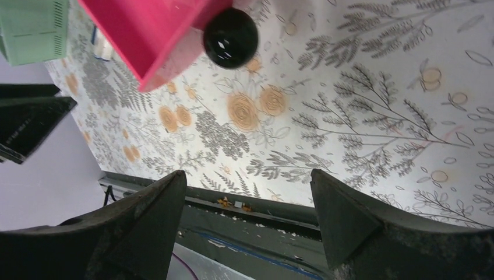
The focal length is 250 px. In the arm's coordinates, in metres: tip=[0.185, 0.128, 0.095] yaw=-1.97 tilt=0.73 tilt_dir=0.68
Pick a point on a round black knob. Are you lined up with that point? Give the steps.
Round black knob: at (230, 37)
Spot straight below the gripper: (317, 119)
Error right in the image ~ -0.016 m
Error up in the image ~ 0.072 m
Image right, in the arm's axes = (cos(yaw), sin(yaw)) = (cos(-1.97), sin(-1.97)) = (-0.389, -0.921)
Image up, in the arm's axes = (-sin(yaw), cos(yaw)) = (0.921, -0.389)
Move = error right * image right + error up * image up = -0.016 * (-0.389, -0.921) + 0.072 * (0.921, -0.389) = (0.073, -0.013) m
New position = tip + move = (0.185, 0.128) + (0.073, -0.013) = (0.258, 0.115) m
Distance to move = sqrt(0.073**2 + (-0.013)**2) = 0.074 m
Lined up (within 0.02 m)? 0.074 >= 0.02, so no
